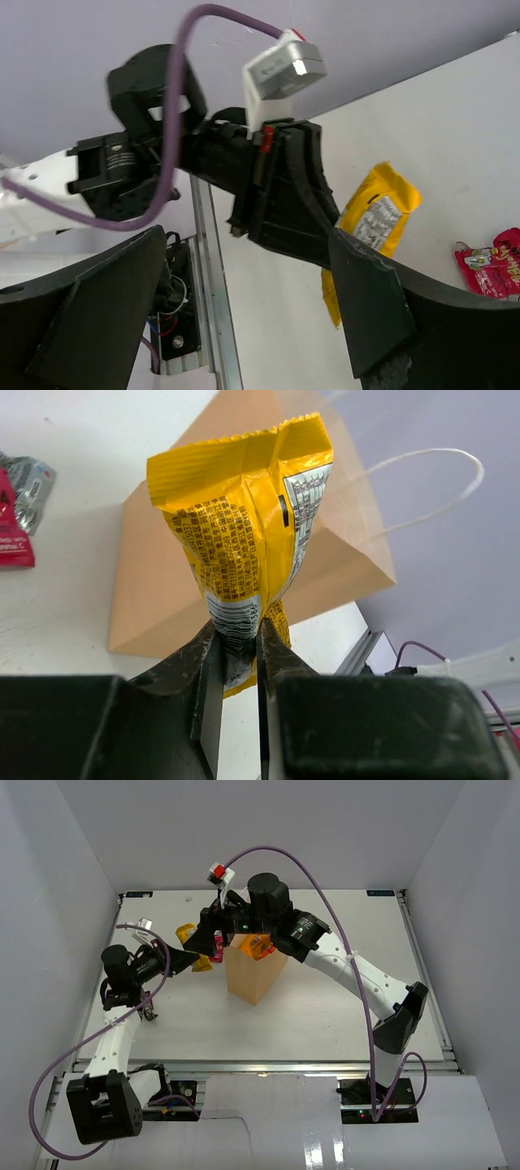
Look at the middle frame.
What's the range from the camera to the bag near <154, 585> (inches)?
11.9 in
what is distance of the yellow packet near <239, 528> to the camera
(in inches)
3.6 in
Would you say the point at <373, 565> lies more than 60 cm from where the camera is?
no
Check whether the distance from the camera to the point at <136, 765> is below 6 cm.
yes
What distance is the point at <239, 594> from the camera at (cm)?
10.4 cm
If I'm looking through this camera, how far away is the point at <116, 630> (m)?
0.339 m
